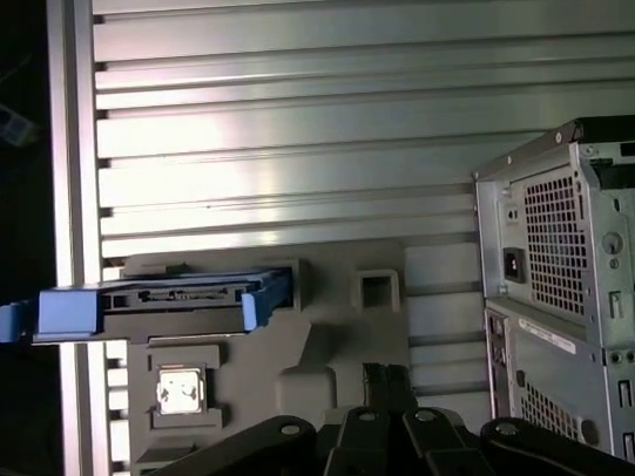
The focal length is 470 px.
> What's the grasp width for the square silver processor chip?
approx. 35 mm
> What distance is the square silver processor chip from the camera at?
approx. 343 mm
